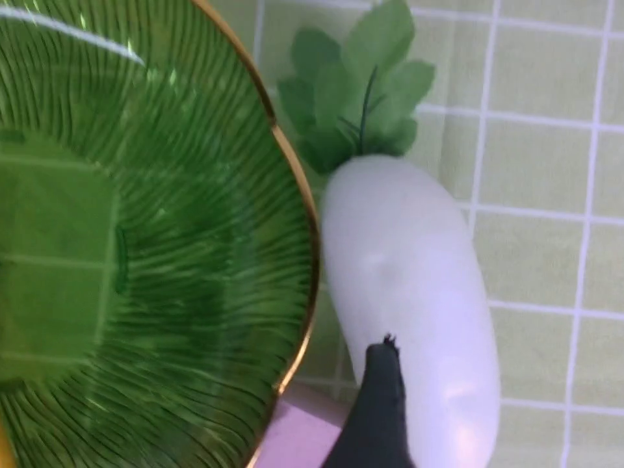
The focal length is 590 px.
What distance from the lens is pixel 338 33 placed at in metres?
0.245

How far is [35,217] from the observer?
0.239 metres

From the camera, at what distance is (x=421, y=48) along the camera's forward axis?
9.87 inches

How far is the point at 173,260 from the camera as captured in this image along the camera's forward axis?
9.50 inches

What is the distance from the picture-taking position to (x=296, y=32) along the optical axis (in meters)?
0.244

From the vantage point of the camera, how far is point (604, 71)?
25.6 centimetres

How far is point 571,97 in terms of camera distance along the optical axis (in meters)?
0.256

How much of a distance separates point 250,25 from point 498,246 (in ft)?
0.460

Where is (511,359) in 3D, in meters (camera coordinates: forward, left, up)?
(0.258, -0.088, -0.055)

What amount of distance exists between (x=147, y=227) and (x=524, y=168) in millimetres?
162

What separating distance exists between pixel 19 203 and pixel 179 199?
6.3 centimetres

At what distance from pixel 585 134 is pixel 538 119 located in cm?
2.2

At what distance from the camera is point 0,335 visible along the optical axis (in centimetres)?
23.9

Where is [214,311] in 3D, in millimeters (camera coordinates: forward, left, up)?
(241, 40, -32)

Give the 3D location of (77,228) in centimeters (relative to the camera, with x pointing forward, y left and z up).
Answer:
(23.9, 9.4, 0.2)

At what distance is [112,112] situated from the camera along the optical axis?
239 mm

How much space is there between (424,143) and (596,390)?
0.133 m
